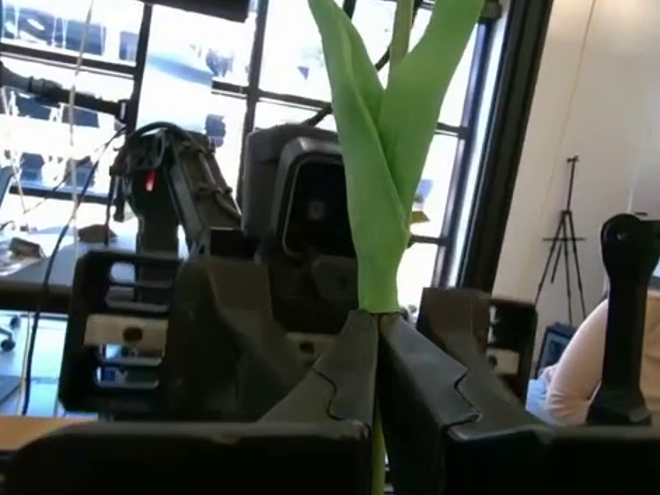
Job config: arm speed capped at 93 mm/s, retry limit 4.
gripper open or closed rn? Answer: Closed, around the stem
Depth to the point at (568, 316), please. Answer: 3.22 m
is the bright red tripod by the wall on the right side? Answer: There's a tripod by the wall on the right, but it's black, not red.
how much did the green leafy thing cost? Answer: Can't tell from the photo
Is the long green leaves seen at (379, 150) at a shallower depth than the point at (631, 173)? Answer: yes
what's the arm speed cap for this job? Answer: The arm speed is capped at 93 mm/s.
